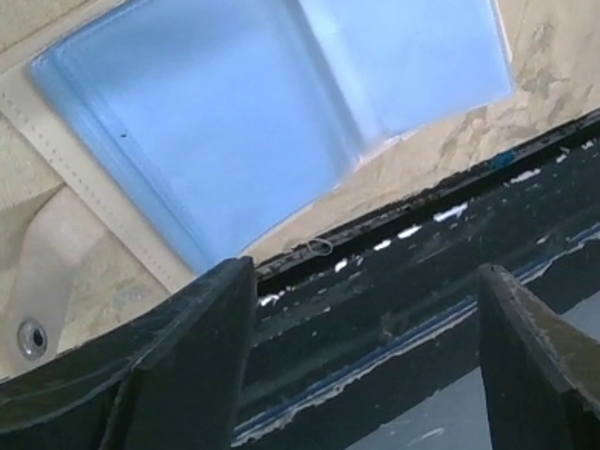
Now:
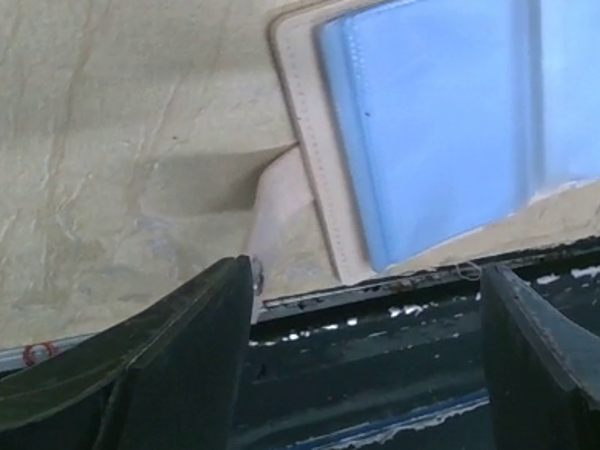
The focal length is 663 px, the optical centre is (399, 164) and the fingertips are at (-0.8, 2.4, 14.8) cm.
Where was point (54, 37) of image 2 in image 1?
out of view
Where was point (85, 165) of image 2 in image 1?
out of view
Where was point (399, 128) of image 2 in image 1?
[168, 139]
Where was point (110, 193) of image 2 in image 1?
out of view
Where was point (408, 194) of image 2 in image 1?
[209, 197]
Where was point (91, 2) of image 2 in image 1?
out of view
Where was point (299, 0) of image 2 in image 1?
out of view
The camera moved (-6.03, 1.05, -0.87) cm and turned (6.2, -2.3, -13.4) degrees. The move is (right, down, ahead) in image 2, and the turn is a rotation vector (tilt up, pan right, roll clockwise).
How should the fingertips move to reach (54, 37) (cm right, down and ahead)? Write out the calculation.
Same point in image 1: out of view, so can't triangulate
Depth ≈ 16.0 cm
Right of the camera = (x - centre x) · depth / focal length = (54 - 399) · 16.0 / 663 = -8.3 cm
Down from the camera = (y - centre y) · depth / focal length = (37 - 164) · 16.0 / 663 = -3.1 cm
Offset = (right, down, depth) - fingertips = (-8.3, -3.1, 16.0) - (-0.8, 2.4, 14.8) = (-7.5, -5.5, 1.2) cm
Would the fingertips close on that exact spot? no
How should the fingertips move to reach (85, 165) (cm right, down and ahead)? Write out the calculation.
Same point in image 1: out of view, so can't triangulate
Depth ≈ 17.9 cm
Right of the camera = (x - centre x) · depth / focal length = (85 - 399) · 17.9 / 663 = -8.5 cm
Down from the camera = (y - centre y) · depth / focal length = (165 - 164) · 17.9 / 663 = 0.0 cm
Offset = (right, down, depth) - fingertips = (-8.5, 0.0, 17.9) - (-0.8, 2.4, 14.8) = (-7.7, -2.4, 3.1) cm
Would the fingertips close on that exact spot? no
